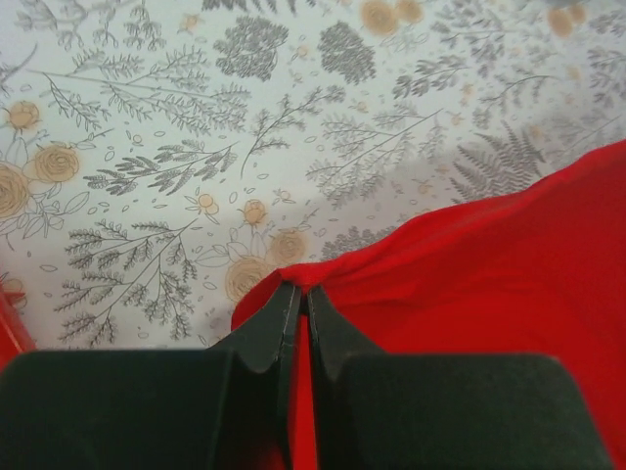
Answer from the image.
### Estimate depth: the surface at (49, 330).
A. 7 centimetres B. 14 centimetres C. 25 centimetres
C. 25 centimetres

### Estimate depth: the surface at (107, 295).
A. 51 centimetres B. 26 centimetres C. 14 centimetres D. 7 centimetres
B. 26 centimetres

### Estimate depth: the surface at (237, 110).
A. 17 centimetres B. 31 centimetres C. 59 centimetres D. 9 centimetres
B. 31 centimetres

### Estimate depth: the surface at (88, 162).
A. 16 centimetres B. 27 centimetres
B. 27 centimetres

